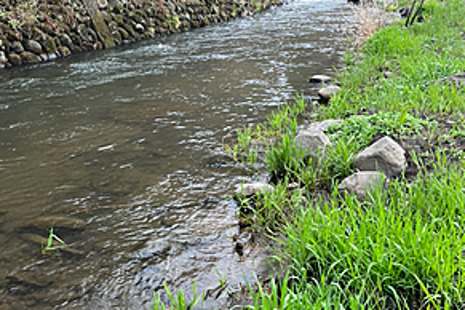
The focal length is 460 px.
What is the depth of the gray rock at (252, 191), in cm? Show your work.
Opposite edges: (235, 193), (273, 187)
Real size ≈ 27.4 cm
Size in the image = √((273 − 235)² + (193 − 187)²) = 38 px
Distance from the camera = focal length × real size / size in the image = 460 × 27.4 / 38 = 331.7 cm
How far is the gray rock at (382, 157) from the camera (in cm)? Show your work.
Opposite edges: (352, 159), (406, 159)
Real size ≈ 37.3 cm
Size in the image = 406 − 352 = 54 px
Distance from the camera = focal length × real size / size in the image = 460 × 37.3 / 54 = 317.7 cm
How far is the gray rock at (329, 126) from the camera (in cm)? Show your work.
Opposite edges: (311, 126), (342, 119)
Real size ≈ 28.7 cm
Size in the image = √((342 − 311)² + (126 − 119)²) = 32 px
Distance from the camera = focal length × real size / size in the image = 460 × 28.7 / 32 = 412.6 cm
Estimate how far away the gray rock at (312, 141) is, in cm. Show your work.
Opposite edges: (299, 128), (322, 155)
Real size ≈ 28.3 cm
Size in the image = √((322 − 299)² + (155 − 128)²) = 35 px
Distance from the camera = focal length × real size / size in the image = 460 × 28.3 / 35 = 371.9 cm
